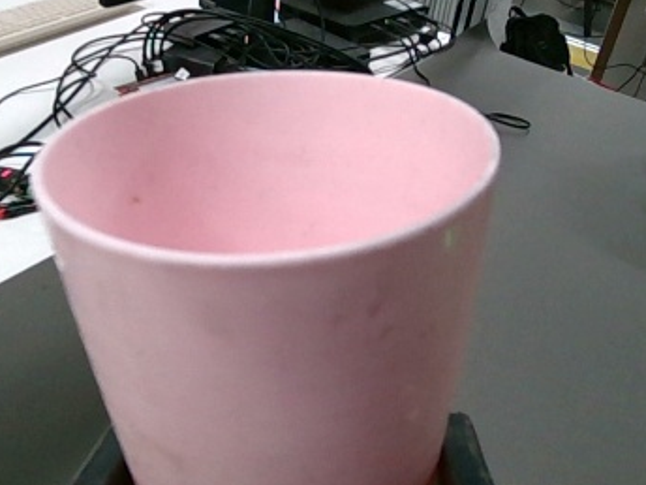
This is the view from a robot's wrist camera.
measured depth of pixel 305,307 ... 9.0cm
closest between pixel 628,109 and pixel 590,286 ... pixel 590,286
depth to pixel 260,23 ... 108.8cm
